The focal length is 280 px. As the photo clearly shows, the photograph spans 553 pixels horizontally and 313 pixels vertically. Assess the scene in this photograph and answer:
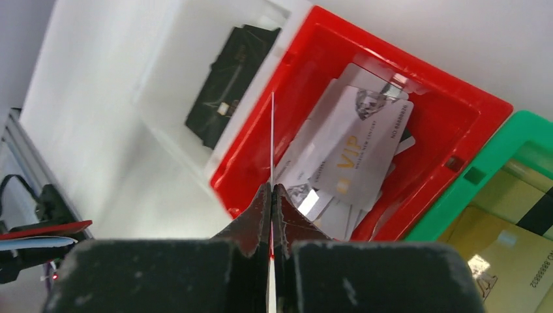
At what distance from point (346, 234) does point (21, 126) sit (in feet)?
2.118

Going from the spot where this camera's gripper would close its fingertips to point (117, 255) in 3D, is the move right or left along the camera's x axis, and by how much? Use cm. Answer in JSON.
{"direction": "left", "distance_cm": 1.7}

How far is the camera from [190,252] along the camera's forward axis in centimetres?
3.3

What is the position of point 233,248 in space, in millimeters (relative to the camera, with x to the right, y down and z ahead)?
(-5, 12, 37)

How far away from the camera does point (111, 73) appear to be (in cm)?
40.0

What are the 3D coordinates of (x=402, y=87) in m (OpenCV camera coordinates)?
(0.089, -0.049, 0.197)

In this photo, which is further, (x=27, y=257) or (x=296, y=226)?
(x=27, y=257)

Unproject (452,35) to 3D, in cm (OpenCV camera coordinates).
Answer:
(12.8, -8.8, 20.1)

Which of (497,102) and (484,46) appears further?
(484,46)

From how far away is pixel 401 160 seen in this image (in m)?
0.207

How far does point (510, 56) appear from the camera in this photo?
18.6 centimetres

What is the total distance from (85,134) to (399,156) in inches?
17.64

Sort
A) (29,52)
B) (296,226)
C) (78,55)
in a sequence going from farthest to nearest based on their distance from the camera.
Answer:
(29,52), (78,55), (296,226)

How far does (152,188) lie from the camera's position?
0.357 m

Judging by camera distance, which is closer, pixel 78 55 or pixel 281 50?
pixel 281 50

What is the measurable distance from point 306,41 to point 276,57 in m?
0.022

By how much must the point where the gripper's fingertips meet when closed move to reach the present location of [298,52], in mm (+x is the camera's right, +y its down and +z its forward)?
(16, -82, 26)

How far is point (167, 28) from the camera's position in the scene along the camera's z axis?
23.4 cm

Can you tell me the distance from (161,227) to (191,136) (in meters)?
0.133

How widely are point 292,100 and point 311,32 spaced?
4.9 cm

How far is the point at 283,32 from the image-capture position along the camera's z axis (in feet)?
0.593

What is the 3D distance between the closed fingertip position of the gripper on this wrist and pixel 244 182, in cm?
8.1

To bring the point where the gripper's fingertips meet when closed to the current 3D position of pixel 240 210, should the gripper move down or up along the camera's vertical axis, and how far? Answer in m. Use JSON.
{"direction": "down", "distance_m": 0.030}

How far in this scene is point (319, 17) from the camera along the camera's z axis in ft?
0.547

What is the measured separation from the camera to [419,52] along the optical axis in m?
0.212

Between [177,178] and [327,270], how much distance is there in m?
0.329

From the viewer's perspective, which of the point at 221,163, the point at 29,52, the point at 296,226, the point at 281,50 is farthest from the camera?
the point at 29,52
